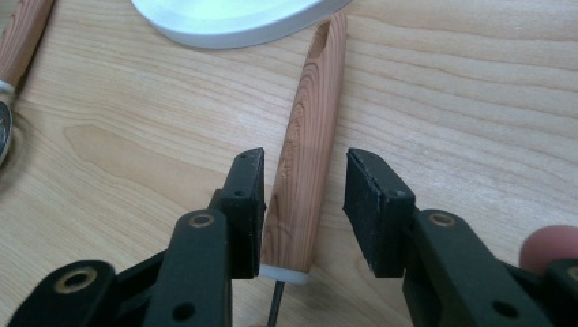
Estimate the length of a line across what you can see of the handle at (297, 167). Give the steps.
Physical size: about 2.0 cm
Edges: (278, 164), (326, 173)
Apparent size = sqrt((326 - 278)^2 + (173 - 164)^2) = 49 px
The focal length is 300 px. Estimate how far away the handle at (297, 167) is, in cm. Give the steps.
Depth = focal length * physical size / apparent size = 300 * 2.0 / 49 = 12.2 cm
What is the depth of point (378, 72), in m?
0.139
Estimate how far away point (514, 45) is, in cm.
12.4
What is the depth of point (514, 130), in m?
0.115
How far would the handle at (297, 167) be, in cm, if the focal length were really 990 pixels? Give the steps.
Depth = focal length * physical size / apparent size = 990 * 2.0 / 49 = 40.4 cm
